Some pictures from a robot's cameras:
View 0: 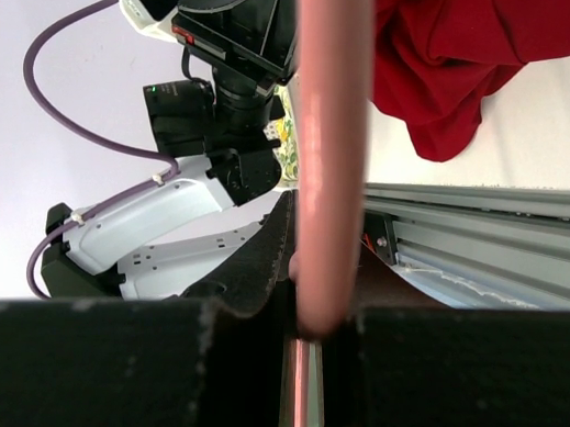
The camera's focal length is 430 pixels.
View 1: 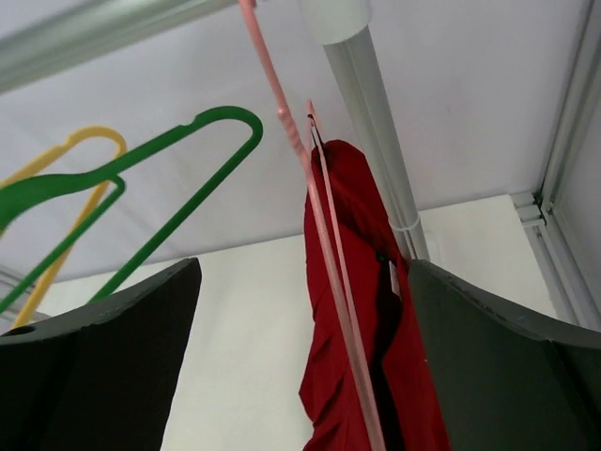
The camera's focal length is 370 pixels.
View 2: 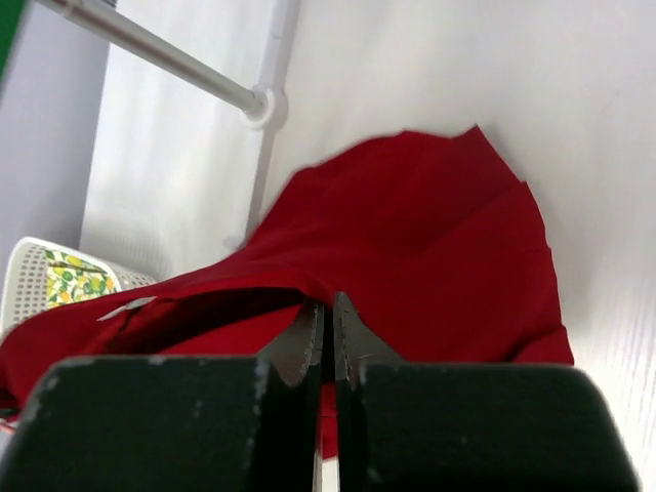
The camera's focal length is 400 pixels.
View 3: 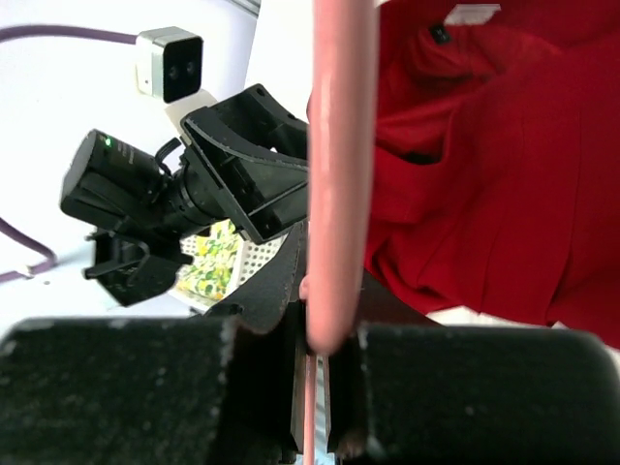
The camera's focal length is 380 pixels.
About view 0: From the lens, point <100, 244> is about 17.3 inches away.
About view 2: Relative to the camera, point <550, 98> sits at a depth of 13.8 inches.
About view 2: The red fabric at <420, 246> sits 14.4 inches from the camera.
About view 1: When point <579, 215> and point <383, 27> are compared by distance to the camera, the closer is point <383, 27>.
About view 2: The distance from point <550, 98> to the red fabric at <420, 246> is 6.8 inches.
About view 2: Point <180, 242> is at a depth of 23.0 inches.
